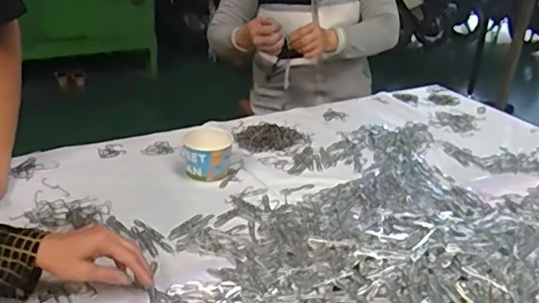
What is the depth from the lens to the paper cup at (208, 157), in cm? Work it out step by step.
Edges: (208, 126), (208, 181)
Real size across the view ≈ 10.3 cm
Size in pixels = 181 - 126 = 55 px
Focal length ≈ 540 px
Distance from the camera = focal length * real size / size in pixels = 540 * 10.3 / 55 = 101.1 cm
